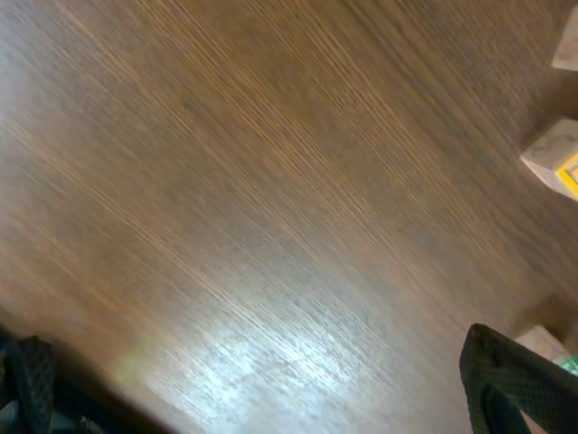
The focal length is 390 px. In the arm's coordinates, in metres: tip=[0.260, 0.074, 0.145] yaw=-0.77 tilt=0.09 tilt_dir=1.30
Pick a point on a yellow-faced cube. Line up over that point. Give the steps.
Yellow-faced cube: at (577, 156)
Spot straight below the gripper: (255, 178)
Offset right in the image ≈ 0.164 m
Offset up in the image ≈ 0.024 m
Image right, in the arm's axes = (cos(yaw), sin(yaw)) = (cos(-0.77), sin(-0.77)) = (0.718, -0.696)
Image up, in the arm's axes = (-sin(yaw), cos(yaw)) = (0.696, 0.718)
Move = offset right × image right + offset up × image up = 0.164 × (0.718, -0.696) + 0.024 × (0.696, 0.718) = (0.134, -0.097) m
New position = tip + move = (0.260, 0.074) + (0.134, -0.097) = (0.394, -0.023) m
Distance to move = √(0.134² + (-0.097)²) = 0.165 m
Lined up already (within 0.02 m)? 0.165 ≥ 0.02, so no
